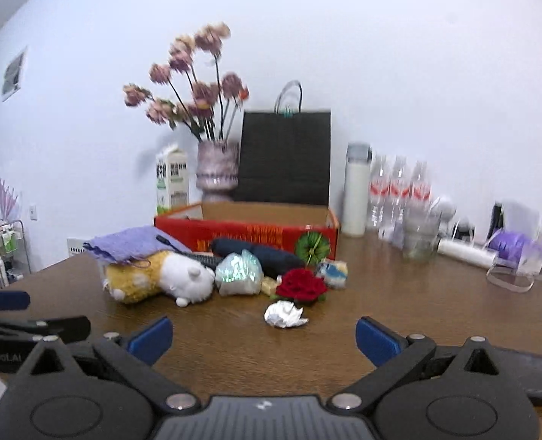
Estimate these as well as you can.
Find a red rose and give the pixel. (300, 286)
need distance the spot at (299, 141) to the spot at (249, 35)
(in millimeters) 451 mm
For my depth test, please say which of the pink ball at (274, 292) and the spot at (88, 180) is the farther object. There isn't a pink ball in this view.
